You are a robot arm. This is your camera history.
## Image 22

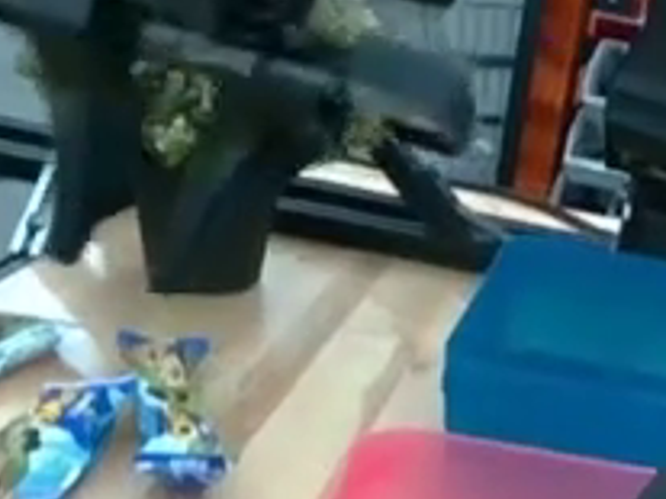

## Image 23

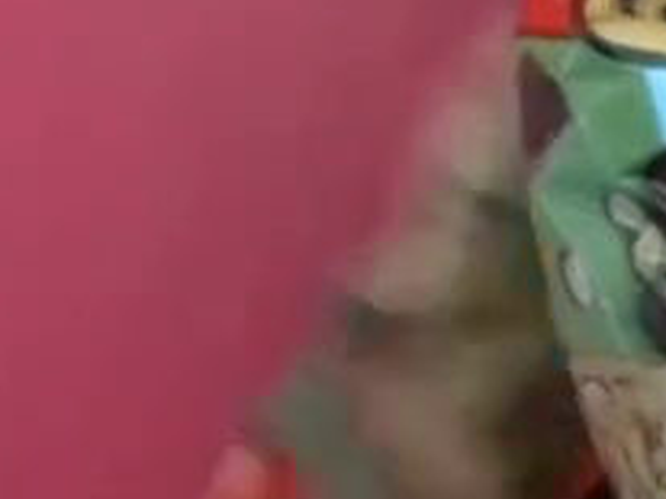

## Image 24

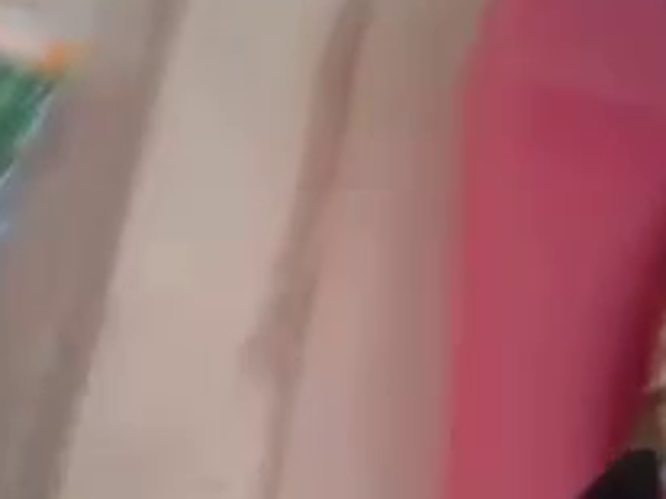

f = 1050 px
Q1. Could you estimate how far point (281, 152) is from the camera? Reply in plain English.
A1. Roughly 29.1 centimeters from the viewpoint.

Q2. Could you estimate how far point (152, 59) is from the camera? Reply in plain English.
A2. 29.3 centimeters from the camera.

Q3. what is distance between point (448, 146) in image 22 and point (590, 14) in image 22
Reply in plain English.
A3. They're about 214.0 centimeters apart.

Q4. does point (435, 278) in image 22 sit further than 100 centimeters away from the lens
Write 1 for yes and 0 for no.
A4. 0

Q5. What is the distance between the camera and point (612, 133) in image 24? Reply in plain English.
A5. That's 31.7 centimeters.

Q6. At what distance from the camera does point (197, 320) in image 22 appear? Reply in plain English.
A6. Somewhere near 60.4 centimeters.

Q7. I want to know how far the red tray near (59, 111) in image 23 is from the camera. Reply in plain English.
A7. Approximately 12.5 centimeters.

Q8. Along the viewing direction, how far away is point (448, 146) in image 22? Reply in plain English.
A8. Maybe 37.0 centimeters.

